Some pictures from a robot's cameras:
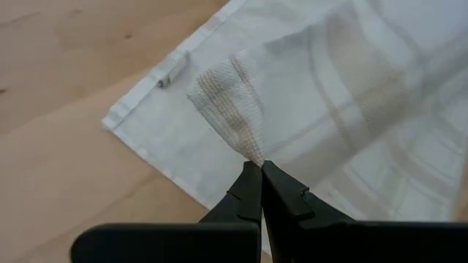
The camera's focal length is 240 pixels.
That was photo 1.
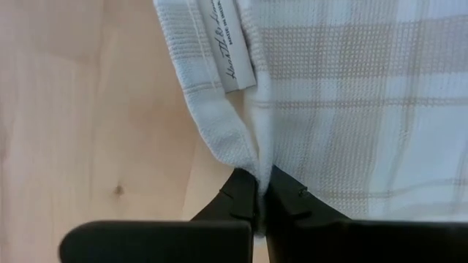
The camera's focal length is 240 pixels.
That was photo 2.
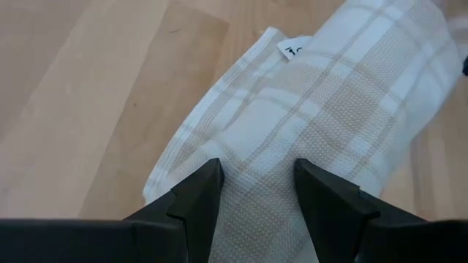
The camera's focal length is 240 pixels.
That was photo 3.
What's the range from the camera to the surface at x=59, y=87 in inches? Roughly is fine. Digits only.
5
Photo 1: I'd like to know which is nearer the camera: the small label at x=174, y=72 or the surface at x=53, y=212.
surface at x=53, y=212
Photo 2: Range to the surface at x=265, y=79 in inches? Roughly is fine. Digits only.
4
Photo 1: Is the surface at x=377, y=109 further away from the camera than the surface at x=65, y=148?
yes
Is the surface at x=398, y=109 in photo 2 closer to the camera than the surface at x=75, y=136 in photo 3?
yes
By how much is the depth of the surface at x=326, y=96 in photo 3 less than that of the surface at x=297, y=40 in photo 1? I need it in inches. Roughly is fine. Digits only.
6
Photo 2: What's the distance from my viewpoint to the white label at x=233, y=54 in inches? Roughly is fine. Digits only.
4
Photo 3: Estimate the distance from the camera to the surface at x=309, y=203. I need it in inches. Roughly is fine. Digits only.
4
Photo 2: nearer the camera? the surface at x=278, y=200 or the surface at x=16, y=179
surface at x=278, y=200
